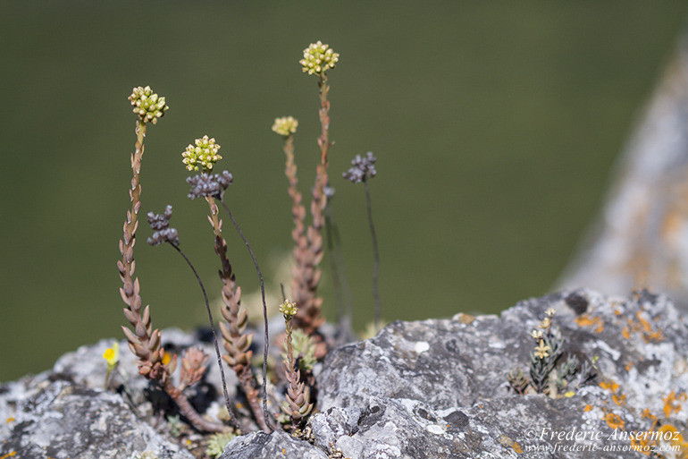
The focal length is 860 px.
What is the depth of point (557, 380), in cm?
41.8
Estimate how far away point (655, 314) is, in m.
0.46
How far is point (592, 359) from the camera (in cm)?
42.7
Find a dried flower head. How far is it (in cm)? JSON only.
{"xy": [209, 184], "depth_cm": 36.1}
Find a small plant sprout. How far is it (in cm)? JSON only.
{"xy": [130, 284], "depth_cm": 38.4}
